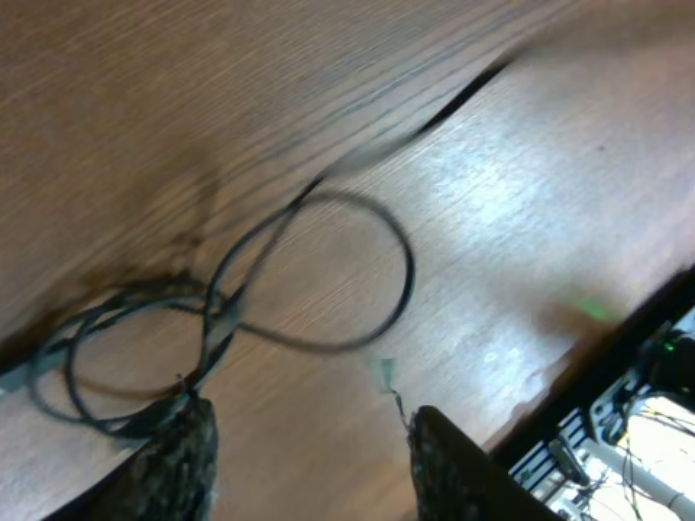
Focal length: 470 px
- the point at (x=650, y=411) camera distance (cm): 49
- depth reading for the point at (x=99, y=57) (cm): 19
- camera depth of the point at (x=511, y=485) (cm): 7
